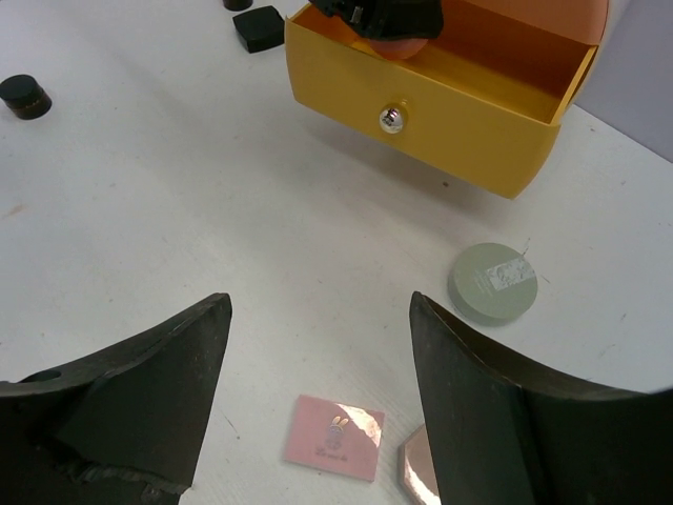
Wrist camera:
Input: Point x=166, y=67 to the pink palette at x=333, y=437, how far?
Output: about 51.8 centimeters
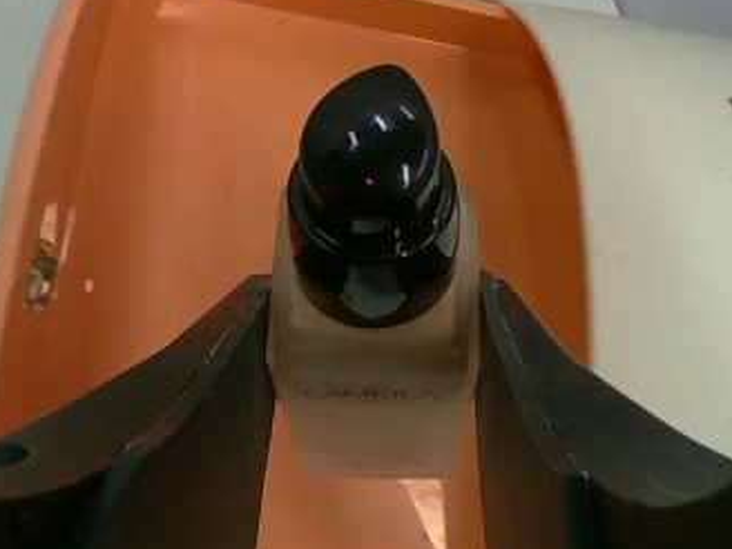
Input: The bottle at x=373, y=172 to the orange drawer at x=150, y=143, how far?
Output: about 16.5 centimeters
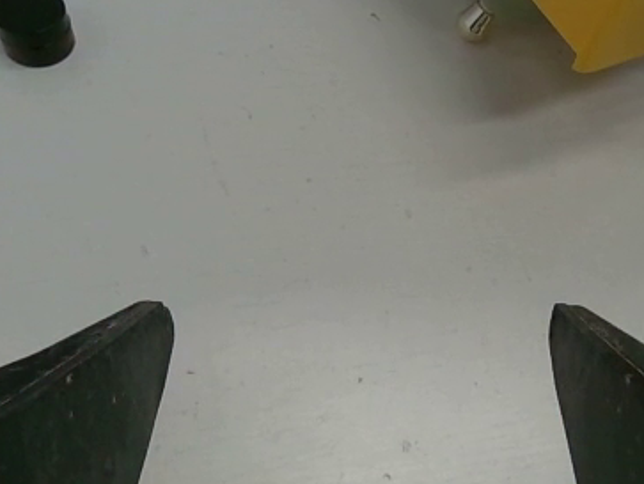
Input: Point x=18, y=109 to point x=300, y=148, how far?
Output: about 18.3 centimeters
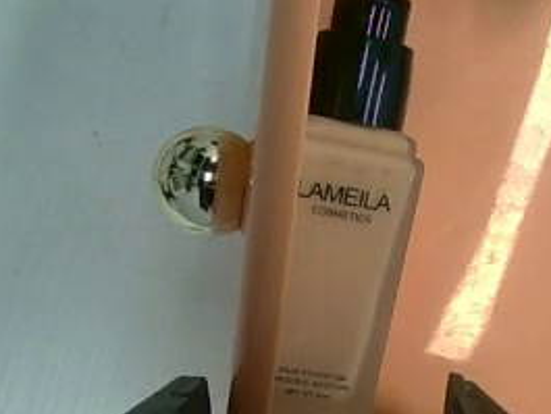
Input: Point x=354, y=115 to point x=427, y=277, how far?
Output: about 5.2 centimeters
